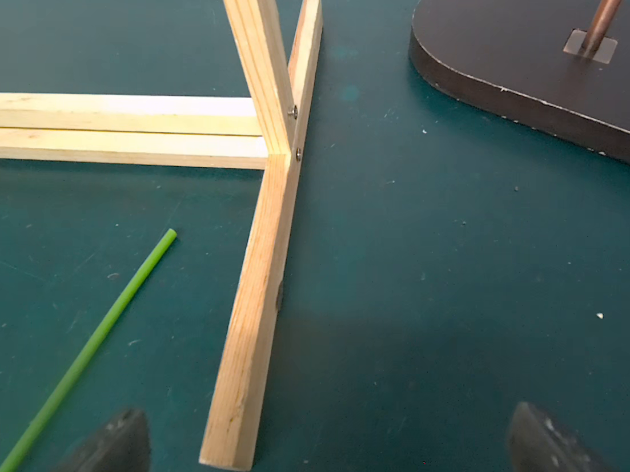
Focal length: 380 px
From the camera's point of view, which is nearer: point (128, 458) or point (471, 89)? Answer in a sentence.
Point (128, 458) sits closer.
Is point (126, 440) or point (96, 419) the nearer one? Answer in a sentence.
Point (126, 440) is nearer.
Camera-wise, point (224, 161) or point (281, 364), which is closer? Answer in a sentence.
That's point (281, 364).
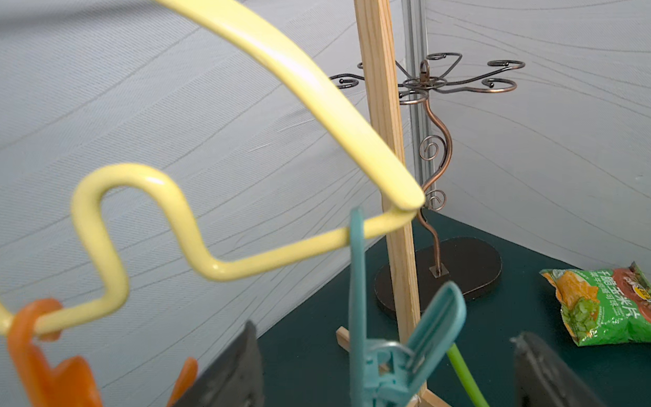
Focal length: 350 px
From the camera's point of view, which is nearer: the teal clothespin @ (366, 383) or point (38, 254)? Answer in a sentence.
The teal clothespin @ (366, 383) sits closer.
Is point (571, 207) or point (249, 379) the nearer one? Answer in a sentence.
Point (249, 379) is nearer.
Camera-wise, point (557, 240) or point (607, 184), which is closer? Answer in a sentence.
That's point (607, 184).
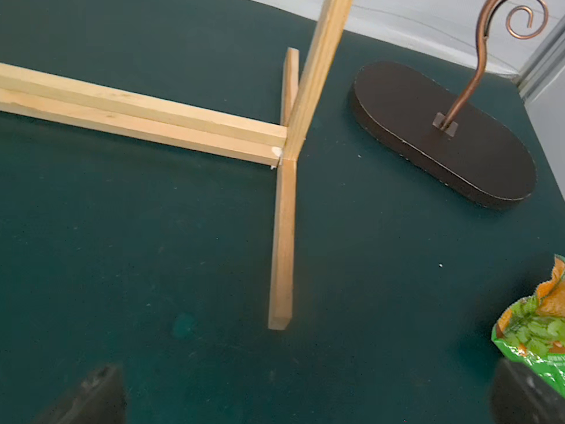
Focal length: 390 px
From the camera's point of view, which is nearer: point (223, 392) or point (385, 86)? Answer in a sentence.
Point (223, 392) sits closer.
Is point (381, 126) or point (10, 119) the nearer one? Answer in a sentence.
Point (10, 119) is nearer.
